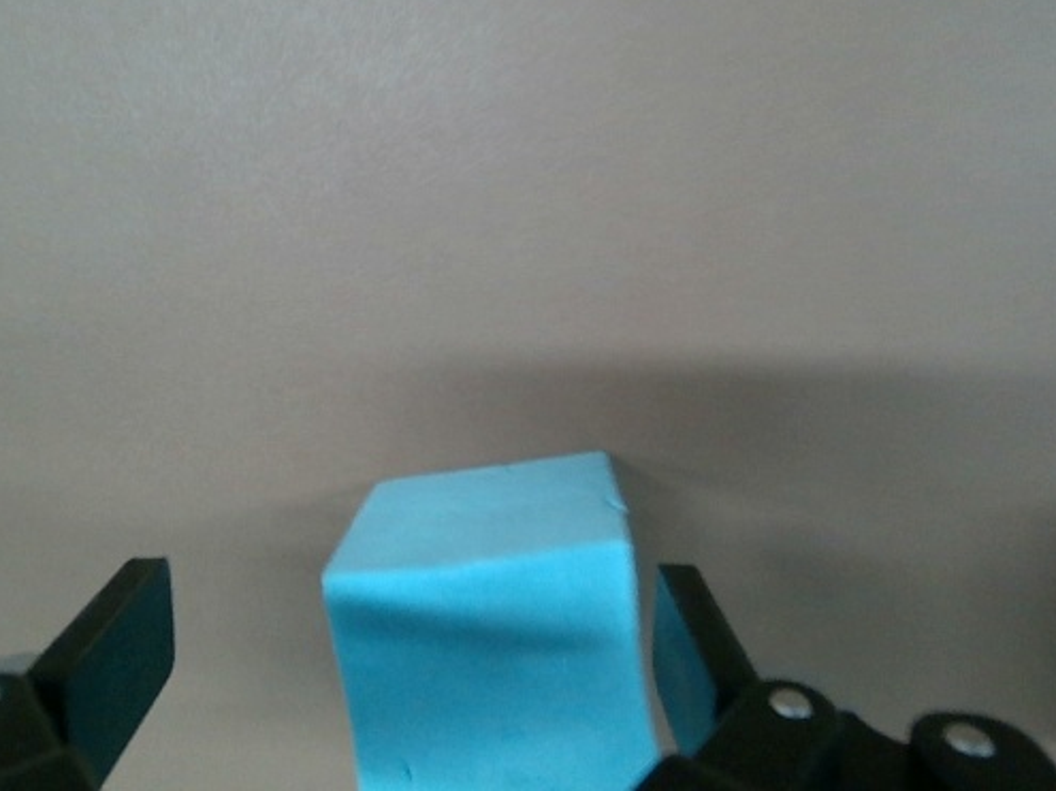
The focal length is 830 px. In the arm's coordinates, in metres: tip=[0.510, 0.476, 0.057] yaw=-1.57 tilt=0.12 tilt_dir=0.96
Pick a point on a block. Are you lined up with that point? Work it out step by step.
Block: pixel (481, 593)
Spot straight below the gripper: (424, 571)
Error right in the picture ≈ 0.011 m
Error up in the picture ≈ -0.004 m
Picture right, in the arm's axes = (cos(yaw), sin(yaw)) = (cos(-1.57), sin(-1.57)) = (0.001, -1.000)
Picture up, in the arm's axes = (-sin(yaw), cos(yaw)) = (1.000, 0.001)
Move = error right * picture right + error up * picture up = 0.011 * (0.001, -1.000) + (-0.004) * (1.000, 0.001) = (-0.004, -0.011) m
Goal = tip + move = (0.510, 0.476) + (-0.004, -0.011) = (0.506, 0.465) m
Distance to move = sqrt((-0.004)^2 + (-0.011)^2) = 0.012 m
Lined up (within 0.02 m)? 0.012 < 0.02, so yes
